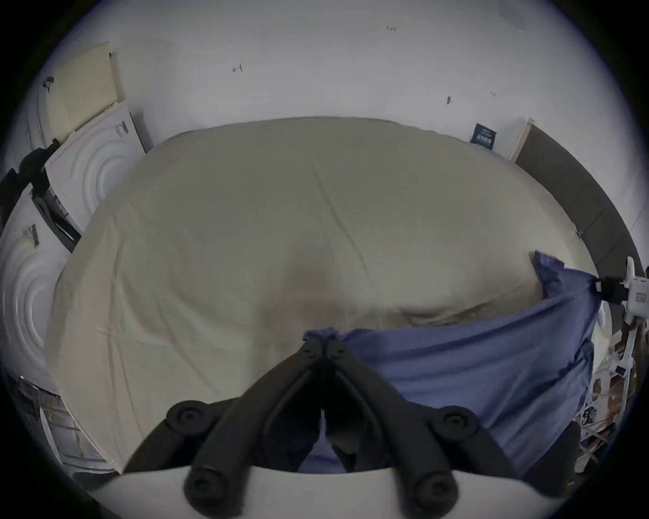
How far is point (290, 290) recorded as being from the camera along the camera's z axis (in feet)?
0.698

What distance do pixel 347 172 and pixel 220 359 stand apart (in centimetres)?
37.6

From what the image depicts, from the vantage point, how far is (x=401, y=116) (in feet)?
2.259

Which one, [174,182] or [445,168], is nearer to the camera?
[174,182]

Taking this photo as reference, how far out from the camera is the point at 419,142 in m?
0.534

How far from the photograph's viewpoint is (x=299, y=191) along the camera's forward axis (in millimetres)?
316

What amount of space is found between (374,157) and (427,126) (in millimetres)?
639

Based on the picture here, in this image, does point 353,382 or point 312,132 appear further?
point 312,132

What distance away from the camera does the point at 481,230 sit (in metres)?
0.285

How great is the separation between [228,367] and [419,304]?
0.224 meters

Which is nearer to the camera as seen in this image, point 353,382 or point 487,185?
point 353,382

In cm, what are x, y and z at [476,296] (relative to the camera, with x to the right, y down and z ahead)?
(21.1, 5.0, 21.0)

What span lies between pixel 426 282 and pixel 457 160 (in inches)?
21.10

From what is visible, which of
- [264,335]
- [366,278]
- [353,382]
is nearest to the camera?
[353,382]

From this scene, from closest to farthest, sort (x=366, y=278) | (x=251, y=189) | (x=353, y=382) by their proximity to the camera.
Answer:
(x=353, y=382)
(x=366, y=278)
(x=251, y=189)

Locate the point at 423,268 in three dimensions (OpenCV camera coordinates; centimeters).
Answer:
(13.0, 1.1, 23.3)

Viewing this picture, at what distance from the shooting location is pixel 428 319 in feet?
0.637

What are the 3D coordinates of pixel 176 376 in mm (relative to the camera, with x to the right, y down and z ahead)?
(-170, 133, 148)

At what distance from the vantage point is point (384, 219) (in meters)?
0.281

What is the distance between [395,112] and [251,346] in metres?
1.004

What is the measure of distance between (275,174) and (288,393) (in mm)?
371

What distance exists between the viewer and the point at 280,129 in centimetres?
54.5

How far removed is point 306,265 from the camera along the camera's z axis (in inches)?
9.10
